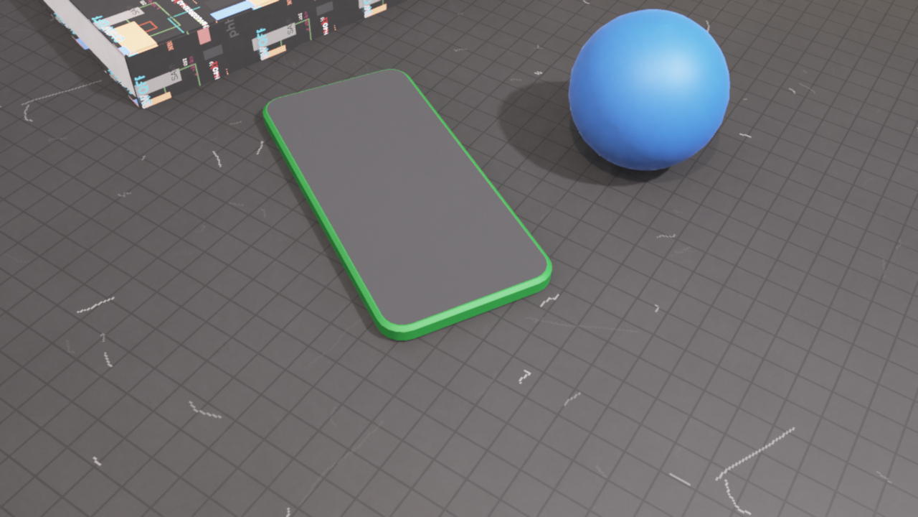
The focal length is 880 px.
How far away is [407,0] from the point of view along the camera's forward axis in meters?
0.478

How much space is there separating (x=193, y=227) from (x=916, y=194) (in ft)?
1.016

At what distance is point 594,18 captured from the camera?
1.549 feet

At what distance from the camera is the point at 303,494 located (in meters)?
0.278

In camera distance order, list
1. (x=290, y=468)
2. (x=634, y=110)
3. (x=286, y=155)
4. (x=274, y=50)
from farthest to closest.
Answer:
(x=274, y=50) > (x=286, y=155) > (x=634, y=110) > (x=290, y=468)

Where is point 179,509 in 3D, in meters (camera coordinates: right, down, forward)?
(-0.087, 0.078, 0.273)

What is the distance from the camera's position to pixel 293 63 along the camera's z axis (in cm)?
43.5

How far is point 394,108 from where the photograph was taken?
40.0cm

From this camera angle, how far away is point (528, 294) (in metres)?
0.334

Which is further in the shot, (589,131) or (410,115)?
(410,115)

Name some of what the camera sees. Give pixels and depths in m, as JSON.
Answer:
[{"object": "phone", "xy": [404, 204], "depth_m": 0.358}]

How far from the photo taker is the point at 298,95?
1.327 ft

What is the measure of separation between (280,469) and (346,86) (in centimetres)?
19.5

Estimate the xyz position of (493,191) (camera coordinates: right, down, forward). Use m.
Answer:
(0.014, -0.028, 0.365)

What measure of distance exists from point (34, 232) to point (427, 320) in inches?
6.52

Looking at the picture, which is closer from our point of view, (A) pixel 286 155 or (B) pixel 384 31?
(A) pixel 286 155

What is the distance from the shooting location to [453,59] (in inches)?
17.39

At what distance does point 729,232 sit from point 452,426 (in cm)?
14.9
